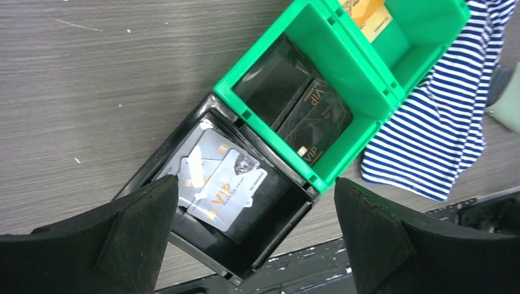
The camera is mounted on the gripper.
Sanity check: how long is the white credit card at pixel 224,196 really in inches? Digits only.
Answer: 3.4
